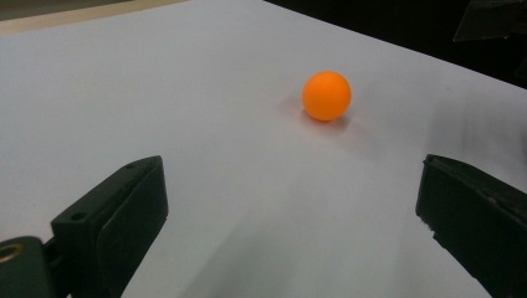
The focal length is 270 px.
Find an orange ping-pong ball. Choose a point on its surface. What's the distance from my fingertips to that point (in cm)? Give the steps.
Where the fingertips would meet: pixel (286, 167), depth: about 11.4 cm
Orange ping-pong ball: pixel (326, 93), depth: about 20.8 cm
Forward = object depth - fingertip depth = 20.8 - 11.4 = 9.4 cm
Right of the fingertips: about 3.9 cm
Down from the fingertips: about -5.0 cm
Distance = sqrt(forward^2 + right^2 + down^2) = sqrt(9.4^2 + 3.9^2 + (-5.0)^2) = 11.3 cm
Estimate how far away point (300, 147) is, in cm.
20.6
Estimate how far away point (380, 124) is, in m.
0.241
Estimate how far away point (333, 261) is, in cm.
14.3
